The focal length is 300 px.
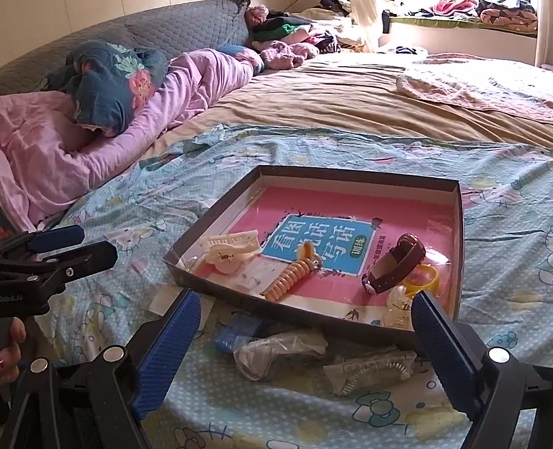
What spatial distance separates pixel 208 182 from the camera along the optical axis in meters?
0.54

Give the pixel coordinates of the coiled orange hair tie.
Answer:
[292, 279]

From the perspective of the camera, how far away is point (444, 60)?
1.11m

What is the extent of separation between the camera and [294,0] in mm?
2349

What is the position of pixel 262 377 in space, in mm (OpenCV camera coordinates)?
(-14, 124, 217)

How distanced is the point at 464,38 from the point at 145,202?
2.82 metres

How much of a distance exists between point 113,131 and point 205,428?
28.60 inches

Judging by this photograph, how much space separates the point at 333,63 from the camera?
138.6 centimetres

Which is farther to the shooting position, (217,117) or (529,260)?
(217,117)

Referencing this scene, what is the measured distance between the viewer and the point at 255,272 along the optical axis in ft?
1.02

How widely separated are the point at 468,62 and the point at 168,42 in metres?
1.69

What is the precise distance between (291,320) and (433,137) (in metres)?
0.48

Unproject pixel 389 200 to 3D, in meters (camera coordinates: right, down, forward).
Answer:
(0.152, -0.033, 0.377)

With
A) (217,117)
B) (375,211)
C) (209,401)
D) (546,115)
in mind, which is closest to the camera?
(209,401)

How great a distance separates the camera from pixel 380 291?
0.24m

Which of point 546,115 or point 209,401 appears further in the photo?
point 546,115

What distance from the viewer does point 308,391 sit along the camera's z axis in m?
0.21

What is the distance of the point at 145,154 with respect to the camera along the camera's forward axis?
808 mm
